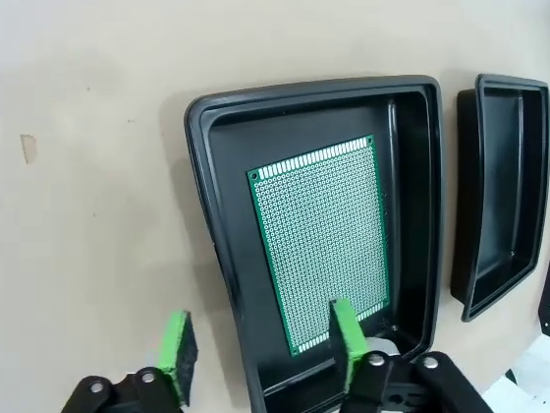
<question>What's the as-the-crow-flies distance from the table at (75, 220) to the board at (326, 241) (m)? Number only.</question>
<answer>0.132</answer>
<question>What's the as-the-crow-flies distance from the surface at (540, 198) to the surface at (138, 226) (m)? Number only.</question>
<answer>0.340</answer>
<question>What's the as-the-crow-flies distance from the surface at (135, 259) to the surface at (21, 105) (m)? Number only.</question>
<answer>0.087</answer>
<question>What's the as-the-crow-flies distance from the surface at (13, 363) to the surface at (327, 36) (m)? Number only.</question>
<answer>0.237</answer>
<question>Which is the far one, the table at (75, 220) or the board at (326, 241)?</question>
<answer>board</answer>
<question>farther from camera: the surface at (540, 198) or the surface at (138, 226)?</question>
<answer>surface at (540, 198)</answer>
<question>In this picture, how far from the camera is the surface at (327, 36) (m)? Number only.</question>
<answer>0.173</answer>
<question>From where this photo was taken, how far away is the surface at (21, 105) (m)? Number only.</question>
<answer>0.117</answer>
